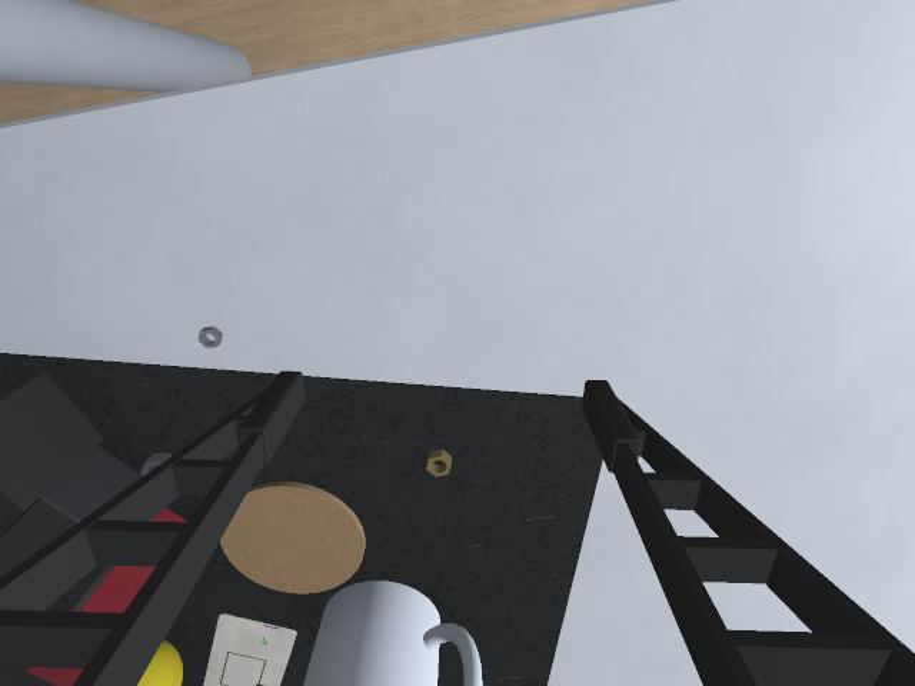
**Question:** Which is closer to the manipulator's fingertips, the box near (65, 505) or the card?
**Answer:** the box

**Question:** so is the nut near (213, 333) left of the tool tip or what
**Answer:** yes

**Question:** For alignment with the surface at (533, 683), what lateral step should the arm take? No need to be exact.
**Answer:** 6 centimeters to the right

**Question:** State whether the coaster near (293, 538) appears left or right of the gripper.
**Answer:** left

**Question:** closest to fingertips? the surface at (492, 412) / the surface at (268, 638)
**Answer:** the surface at (492, 412)

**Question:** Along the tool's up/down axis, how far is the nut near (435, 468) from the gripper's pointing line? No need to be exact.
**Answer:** 10 centimeters down

